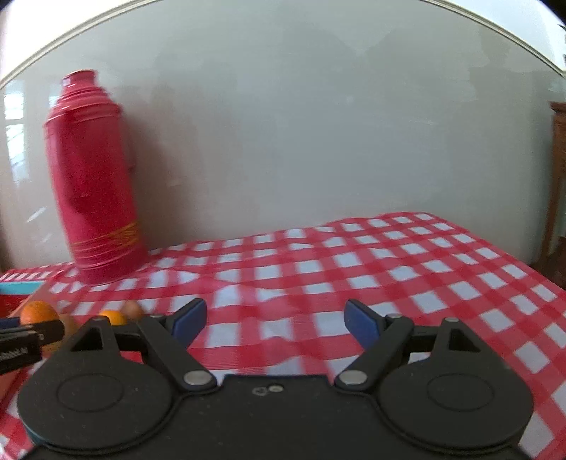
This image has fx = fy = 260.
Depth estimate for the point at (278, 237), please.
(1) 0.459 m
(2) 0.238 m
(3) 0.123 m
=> (1) 0.459 m
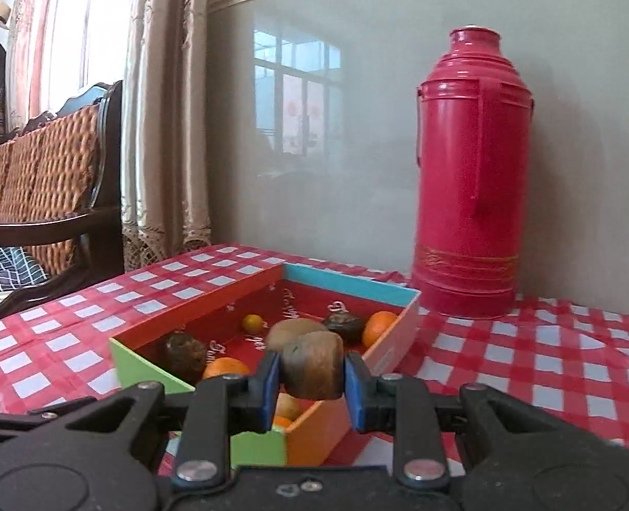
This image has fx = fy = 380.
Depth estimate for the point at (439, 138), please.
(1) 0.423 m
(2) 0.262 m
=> (1) 0.423 m
